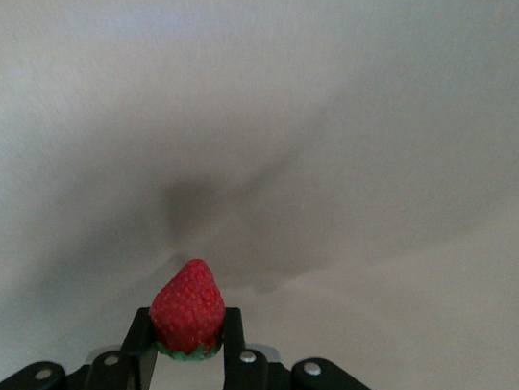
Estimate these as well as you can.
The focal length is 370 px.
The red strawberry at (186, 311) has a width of 28 millimetres.
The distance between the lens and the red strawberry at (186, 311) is 136 millimetres.
